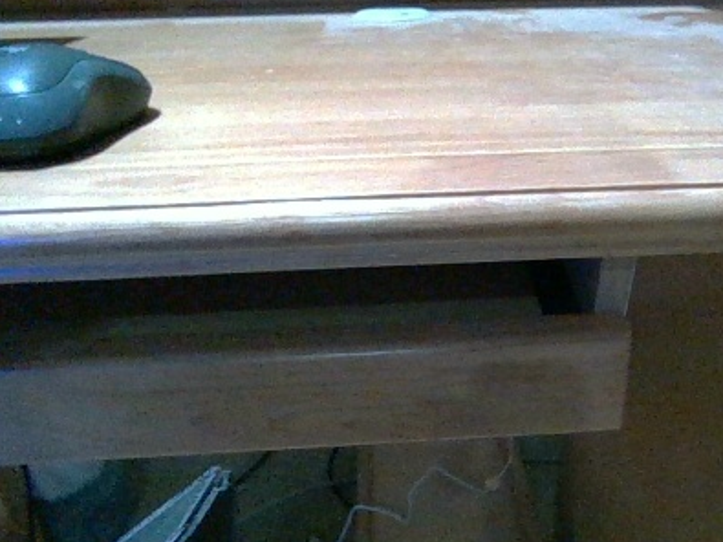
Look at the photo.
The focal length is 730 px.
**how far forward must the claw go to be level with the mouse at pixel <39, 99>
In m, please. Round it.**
about 0.21 meters

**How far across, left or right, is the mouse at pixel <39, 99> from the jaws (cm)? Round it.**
left: 17 centimeters

